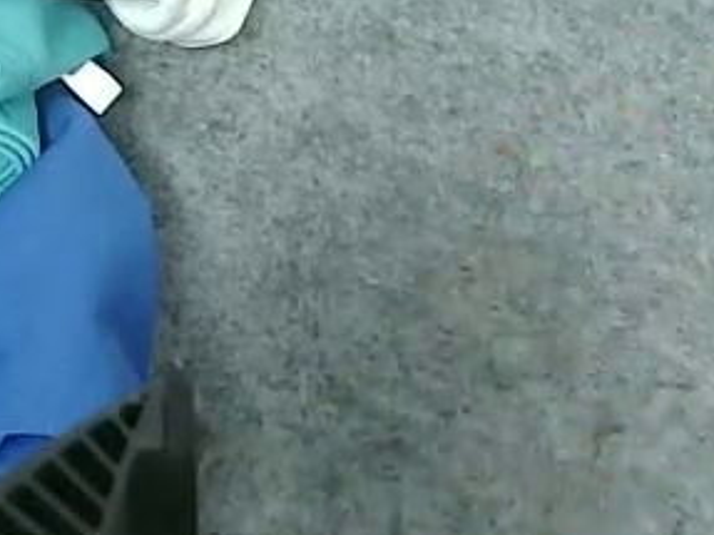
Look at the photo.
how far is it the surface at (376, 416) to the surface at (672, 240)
The segment joining the surface at (376, 416) and the surface at (672, 240) has a length of 4.8 in.
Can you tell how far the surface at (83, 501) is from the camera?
From where the picture was taken, the surface at (83, 501) is about 4.3 in away.
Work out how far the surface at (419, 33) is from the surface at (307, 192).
Between the surface at (419, 33) and the surface at (307, 192), the distance is 2.8 in.
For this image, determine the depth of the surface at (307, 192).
Measured from the camera, the surface at (307, 192) is 13.5 in away.
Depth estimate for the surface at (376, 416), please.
The surface at (376, 416) lies at roughly 12.9 in from the camera.
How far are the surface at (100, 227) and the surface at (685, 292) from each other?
The 3D distance between the surface at (100, 227) and the surface at (685, 292) comes to 7.9 in.
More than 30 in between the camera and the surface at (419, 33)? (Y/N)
N.
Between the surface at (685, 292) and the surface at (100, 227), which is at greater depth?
Of the surface at (685, 292) and the surface at (100, 227), the one sitting further away is the surface at (685, 292).
